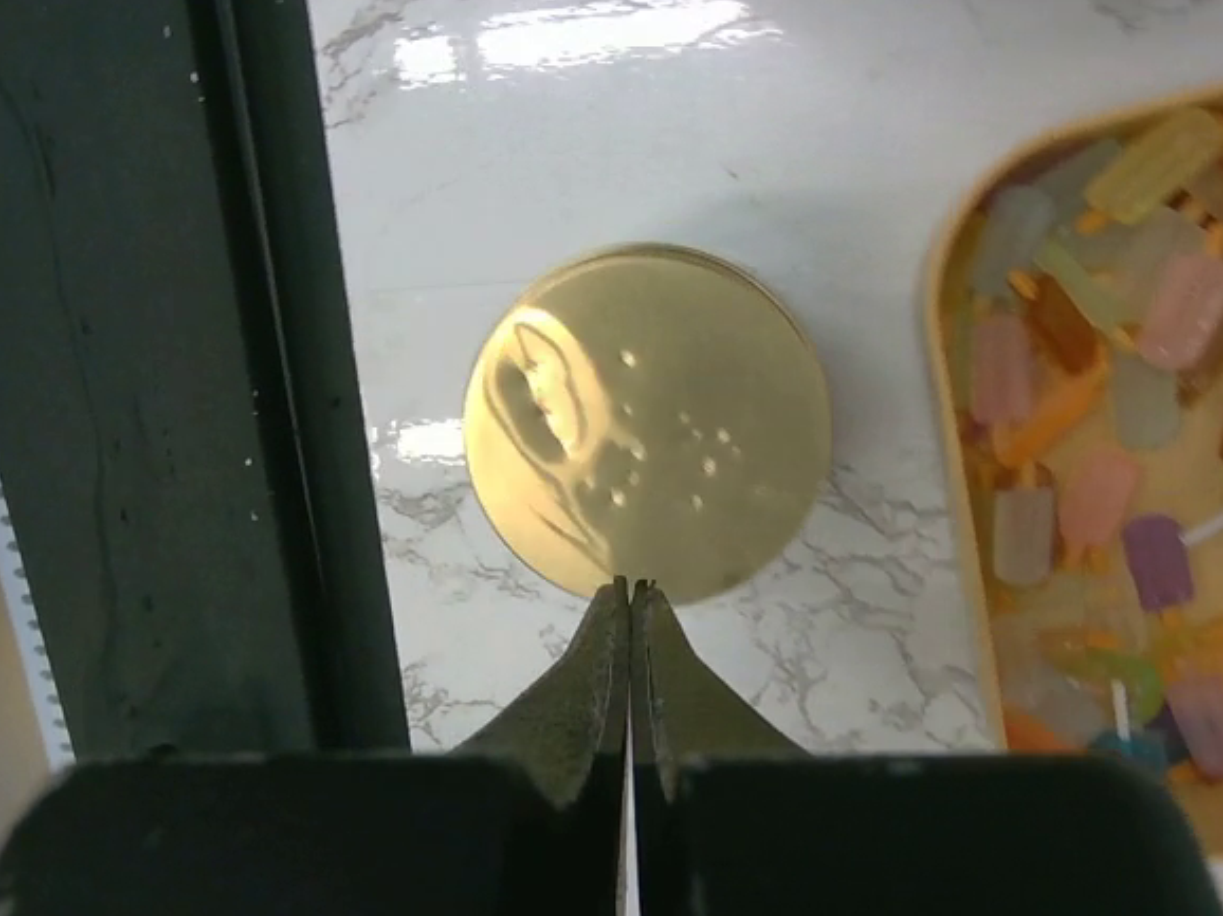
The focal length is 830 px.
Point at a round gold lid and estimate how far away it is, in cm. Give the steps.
Position in the image: (648, 422)
Edge pixels: (465, 407), (832, 438)
Apparent size = √((832 − 465)² + (438 − 407)²) = 368 px
Real size ≈ 8.2 cm
Distance from the camera = focal length × real size ÷ apparent size = 830 × 8.2 ÷ 368 = 18.5 cm
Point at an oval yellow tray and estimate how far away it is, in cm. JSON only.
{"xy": [948, 305], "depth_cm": 21.2}
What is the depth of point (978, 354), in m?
0.214
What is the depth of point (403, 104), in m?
0.249
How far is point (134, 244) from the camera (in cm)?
27.5
